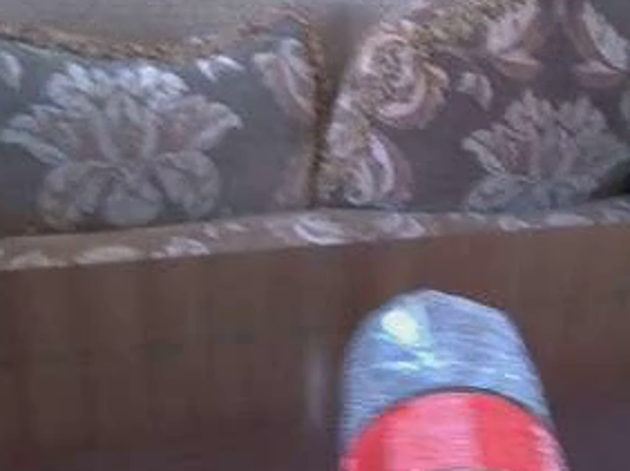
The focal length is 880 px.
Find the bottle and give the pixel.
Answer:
(454, 445)

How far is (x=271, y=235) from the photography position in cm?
128.1

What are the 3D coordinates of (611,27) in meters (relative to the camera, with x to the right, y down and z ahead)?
(0.478, -0.337, 1.408)

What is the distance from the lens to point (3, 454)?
0.306m

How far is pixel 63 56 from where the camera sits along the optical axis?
4.294 ft

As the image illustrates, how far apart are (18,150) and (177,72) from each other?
249 mm

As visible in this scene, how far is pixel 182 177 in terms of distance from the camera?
1328 mm

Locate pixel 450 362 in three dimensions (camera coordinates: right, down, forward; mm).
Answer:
(40, 38, 256)

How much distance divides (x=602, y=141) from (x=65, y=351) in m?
1.239

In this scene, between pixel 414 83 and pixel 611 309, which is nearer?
pixel 611 309

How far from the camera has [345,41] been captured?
150.6cm

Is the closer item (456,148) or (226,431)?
(226,431)

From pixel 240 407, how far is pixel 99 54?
1.087 metres

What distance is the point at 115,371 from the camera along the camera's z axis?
13.68 inches

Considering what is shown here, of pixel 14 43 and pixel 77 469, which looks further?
pixel 14 43

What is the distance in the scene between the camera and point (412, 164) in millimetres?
1374

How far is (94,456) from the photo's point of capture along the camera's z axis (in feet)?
1.001

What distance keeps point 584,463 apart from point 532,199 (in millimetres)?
1163
